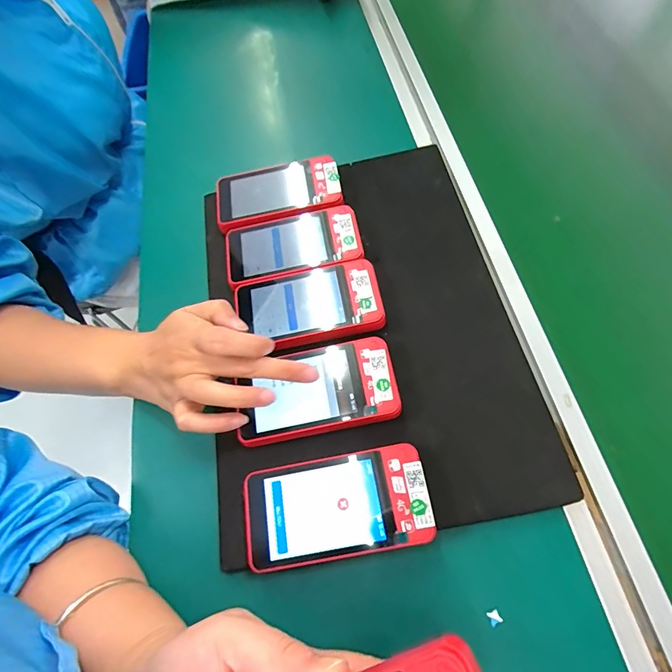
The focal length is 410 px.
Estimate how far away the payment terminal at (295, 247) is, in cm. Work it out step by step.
Opposite edges: (226, 262), (359, 229)
True size ≈ 12.0 cm
Apparent size = √((359 - 226)² + (262 - 229)²) = 137 px
Depth = focal length · true size / apparent size = 410 · 12.0 / 137 = 35.9 cm
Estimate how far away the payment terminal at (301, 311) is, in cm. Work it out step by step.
Opposite edges: (241, 318), (379, 288)
True size ≈ 11.5 cm
Apparent size = √((379 - 241)² + (318 - 288)²) = 141 px
Depth = focal length · true size / apparent size = 410 · 11.5 / 141 = 33.4 cm
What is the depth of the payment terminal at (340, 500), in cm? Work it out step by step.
Opposite edges: (245, 527), (429, 493)
True size ≈ 12.1 cm
Apparent size = √((429 - 245)² + (527 - 493)²) = 187 px
Depth = focal length · true size / apparent size = 410 · 12.1 / 187 = 26.5 cm
